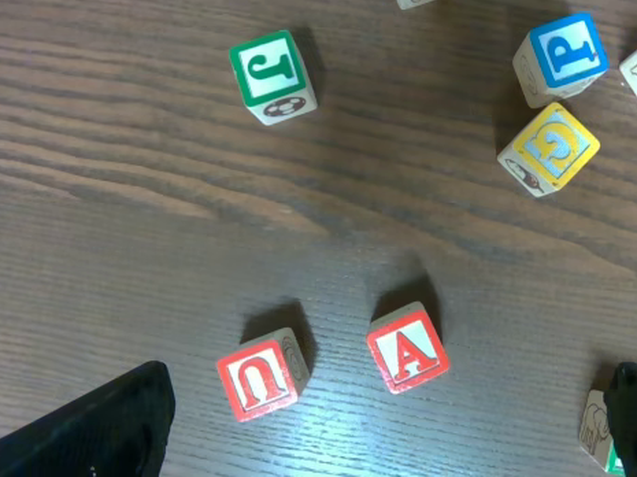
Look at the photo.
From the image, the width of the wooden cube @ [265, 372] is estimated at 1.5 inches.
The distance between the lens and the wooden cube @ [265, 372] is 7.8 inches.
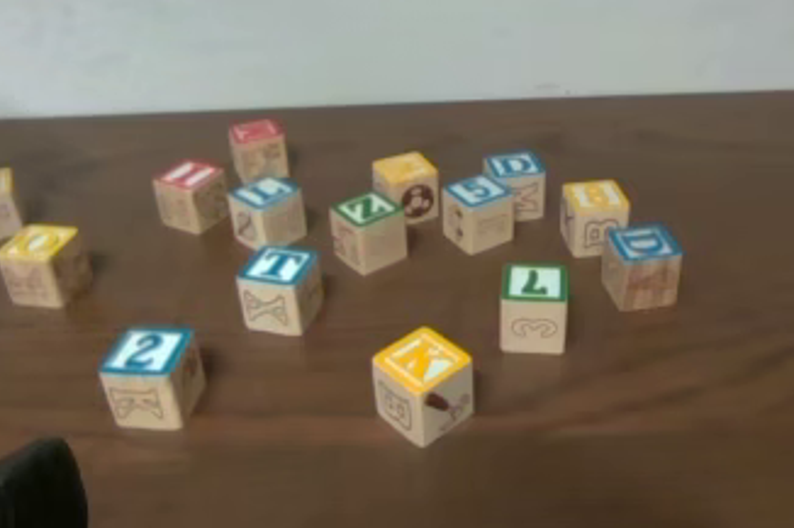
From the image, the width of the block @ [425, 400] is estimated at 1.7 inches.
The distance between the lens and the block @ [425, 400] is 12.0 inches.
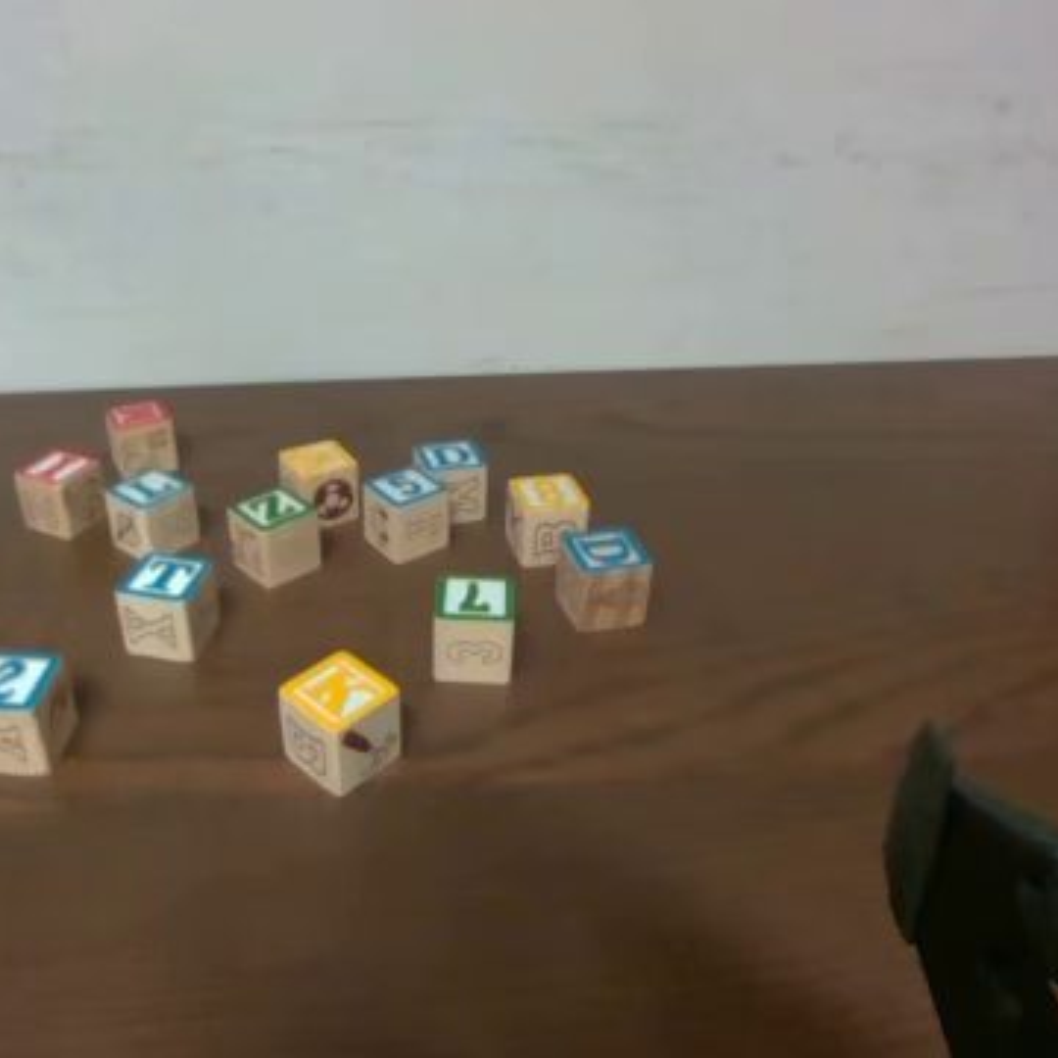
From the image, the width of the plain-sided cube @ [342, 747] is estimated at 1.7 inches.
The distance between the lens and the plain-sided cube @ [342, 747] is 12.1 inches.
